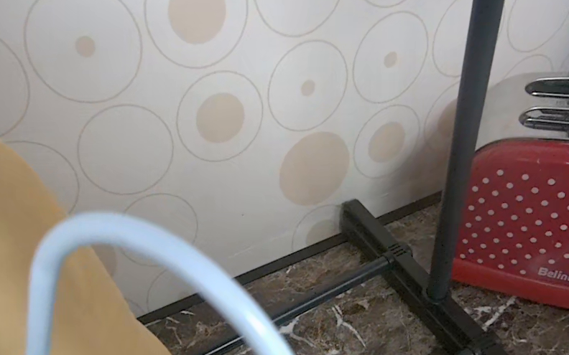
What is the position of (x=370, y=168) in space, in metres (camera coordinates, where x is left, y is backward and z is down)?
(-0.123, -0.712, -0.007)

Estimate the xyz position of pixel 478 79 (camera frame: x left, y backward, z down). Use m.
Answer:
(-0.152, -0.402, -0.068)

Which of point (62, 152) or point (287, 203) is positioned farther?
point (287, 203)

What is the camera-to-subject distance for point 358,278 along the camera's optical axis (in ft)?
1.971

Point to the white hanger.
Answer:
(229,306)

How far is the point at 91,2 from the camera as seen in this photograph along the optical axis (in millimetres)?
470

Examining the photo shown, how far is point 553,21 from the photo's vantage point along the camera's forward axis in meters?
0.710

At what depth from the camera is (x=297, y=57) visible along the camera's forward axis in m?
0.583

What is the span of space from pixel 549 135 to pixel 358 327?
283mm

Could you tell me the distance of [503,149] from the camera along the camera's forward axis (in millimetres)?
505

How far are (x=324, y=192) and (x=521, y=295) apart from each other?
28.5 centimetres

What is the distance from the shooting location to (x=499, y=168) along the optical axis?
507 mm

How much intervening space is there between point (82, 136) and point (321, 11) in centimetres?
28.7

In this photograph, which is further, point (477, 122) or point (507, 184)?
point (507, 184)

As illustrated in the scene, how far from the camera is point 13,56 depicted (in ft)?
1.520

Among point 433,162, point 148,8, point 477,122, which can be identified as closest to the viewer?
point 477,122

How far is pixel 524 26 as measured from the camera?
0.693 metres

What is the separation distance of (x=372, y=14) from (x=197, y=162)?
0.844ft
